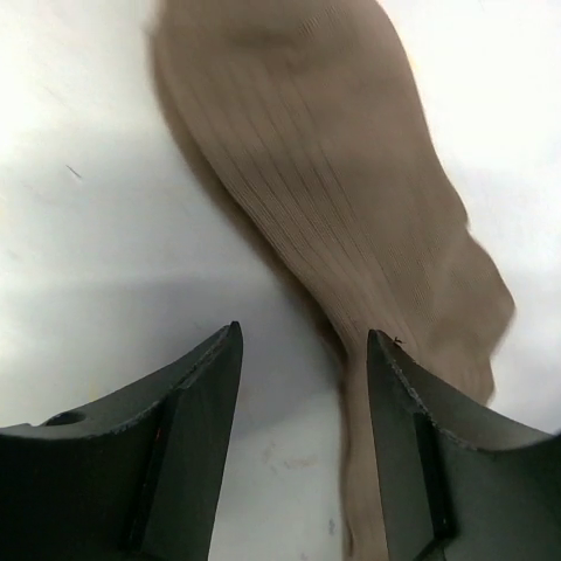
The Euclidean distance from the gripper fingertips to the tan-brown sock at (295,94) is 0.078 m.
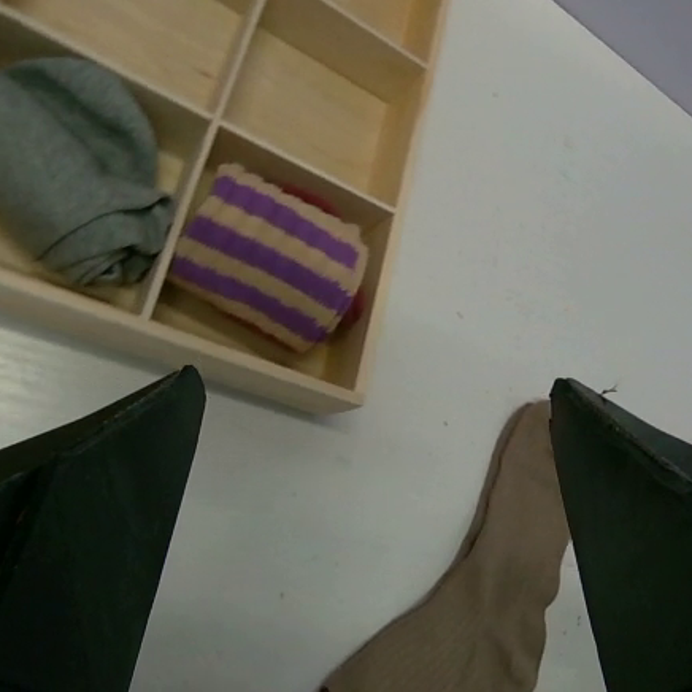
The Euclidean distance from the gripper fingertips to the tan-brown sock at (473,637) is 0.287 m.
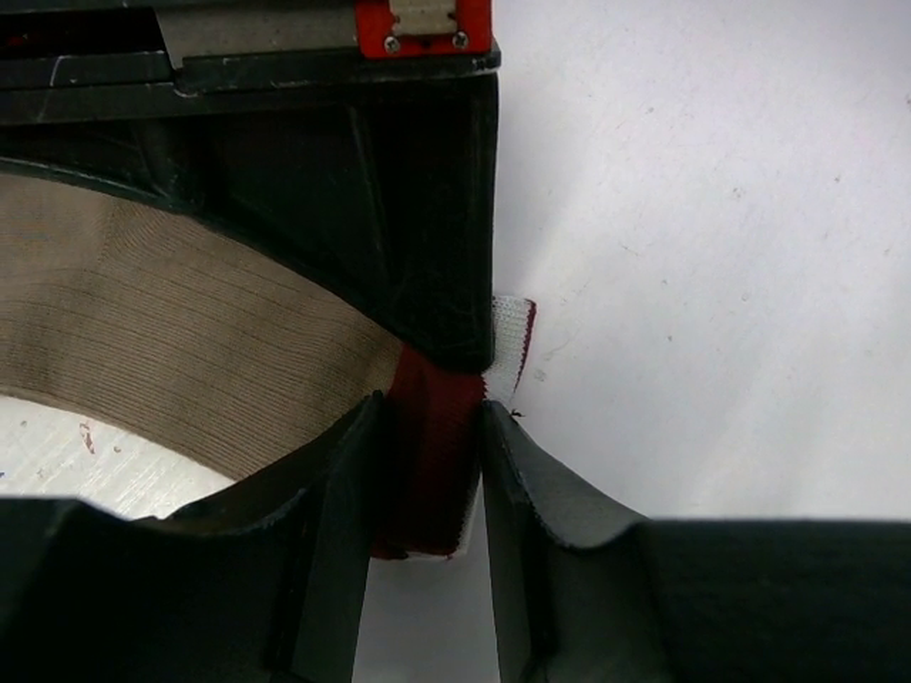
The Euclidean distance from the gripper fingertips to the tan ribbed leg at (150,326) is 0.083 m.
